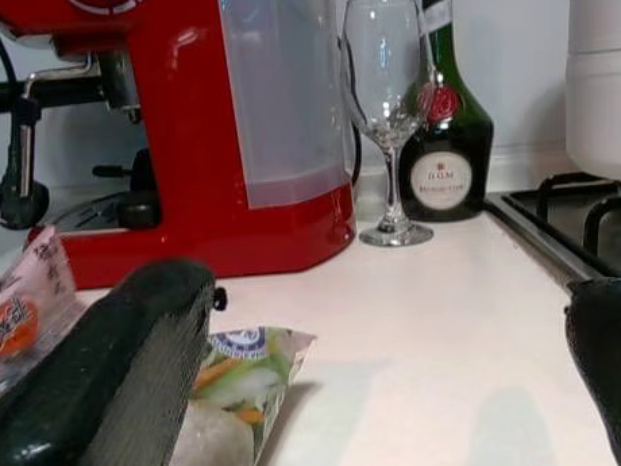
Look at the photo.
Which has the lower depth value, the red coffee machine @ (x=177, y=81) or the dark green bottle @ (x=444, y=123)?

the red coffee machine

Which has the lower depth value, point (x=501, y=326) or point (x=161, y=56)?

point (x=501, y=326)

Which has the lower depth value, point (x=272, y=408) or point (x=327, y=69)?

point (x=272, y=408)

